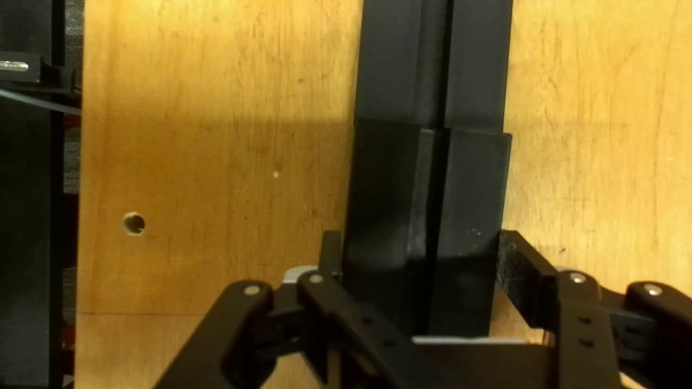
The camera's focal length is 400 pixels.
### For this image, determine the depth of the point at (198, 97). Round it. Write numbers in words.
eighteen centimetres

### Need the closer of the point at (453, 153) and the point at (290, 66) to the camera.
the point at (453, 153)

### Given the point at (334, 351) and the point at (278, 18), return the one farther from the camera.
the point at (278, 18)

### Find the depth of the point at (335, 40). Round it. Write numbers in words.
eighteen centimetres

### From where this photo was taken, how far away is the point at (584, 242)? Round it. Write numbers in words.
eighteen centimetres

